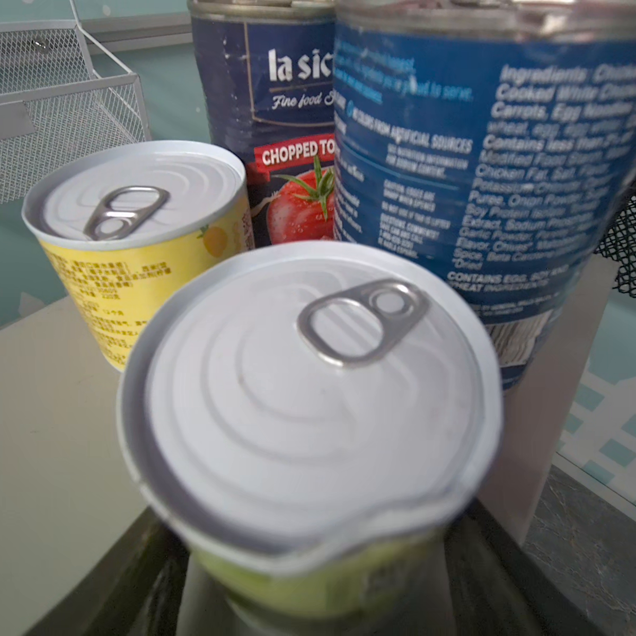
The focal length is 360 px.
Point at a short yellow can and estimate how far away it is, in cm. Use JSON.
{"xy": [139, 215], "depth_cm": 11.7}
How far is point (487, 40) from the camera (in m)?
0.062
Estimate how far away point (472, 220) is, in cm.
8.0
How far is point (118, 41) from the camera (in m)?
0.431
